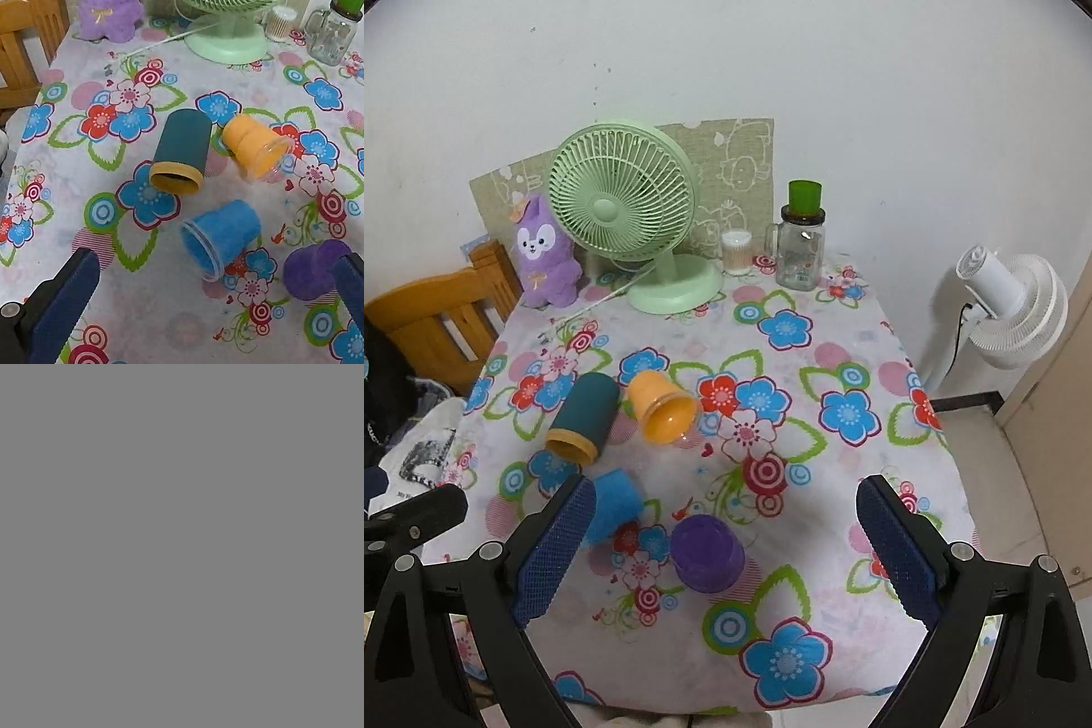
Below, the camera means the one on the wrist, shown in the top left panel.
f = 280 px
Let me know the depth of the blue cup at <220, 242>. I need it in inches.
11.0 inches.

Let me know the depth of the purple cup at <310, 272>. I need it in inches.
10.7 inches.

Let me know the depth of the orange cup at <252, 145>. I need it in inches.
13.9 inches.

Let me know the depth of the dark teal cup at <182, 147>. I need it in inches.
13.5 inches.

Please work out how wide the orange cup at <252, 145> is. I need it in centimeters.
6.3 centimeters.

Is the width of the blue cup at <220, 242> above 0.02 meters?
Yes.

